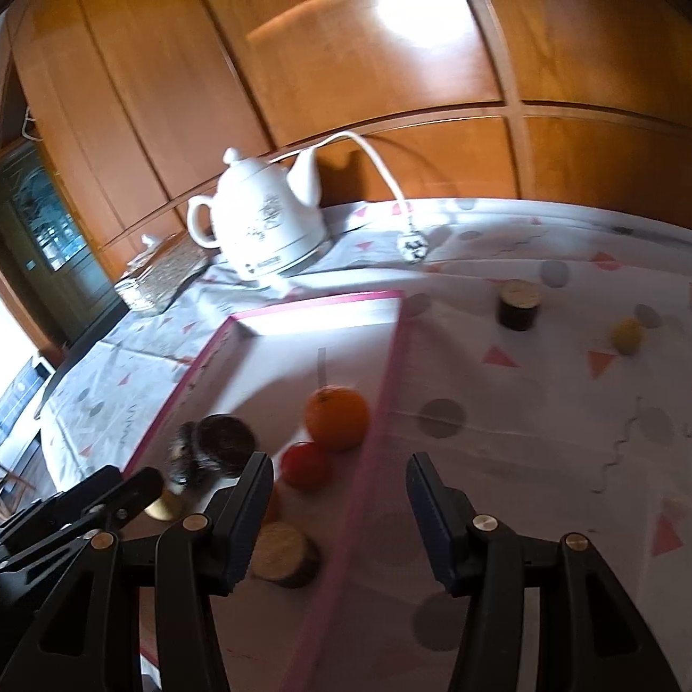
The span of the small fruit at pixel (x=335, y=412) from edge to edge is 0.038 meters.
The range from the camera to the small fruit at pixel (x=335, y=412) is 0.184 meters.
